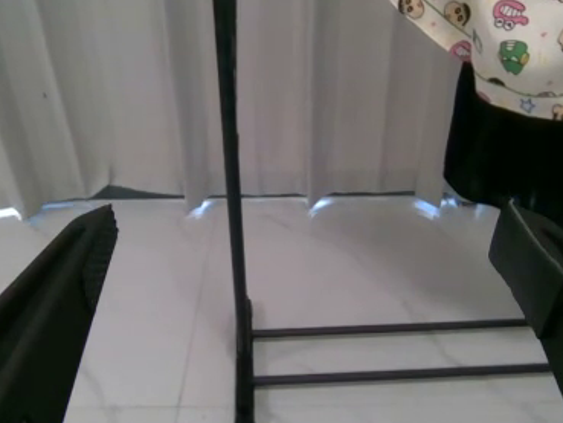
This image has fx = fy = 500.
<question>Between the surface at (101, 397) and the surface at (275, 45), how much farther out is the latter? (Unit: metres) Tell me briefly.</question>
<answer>The surface at (275, 45) is farther by 0.53 m.</answer>
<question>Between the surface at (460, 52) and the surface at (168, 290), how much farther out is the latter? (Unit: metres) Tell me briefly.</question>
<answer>The surface at (168, 290) is farther by 0.43 m.</answer>
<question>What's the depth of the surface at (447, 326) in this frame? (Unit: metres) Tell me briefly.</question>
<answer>Around 1.15 m.</answer>
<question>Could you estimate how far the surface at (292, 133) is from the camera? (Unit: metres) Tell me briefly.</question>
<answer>Roughly 1.66 m.</answer>
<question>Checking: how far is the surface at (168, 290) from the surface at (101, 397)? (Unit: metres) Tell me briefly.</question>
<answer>Around 0.36 m.</answer>
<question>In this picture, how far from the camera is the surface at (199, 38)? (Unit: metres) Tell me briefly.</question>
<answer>Estimated at 1.49 m.</answer>
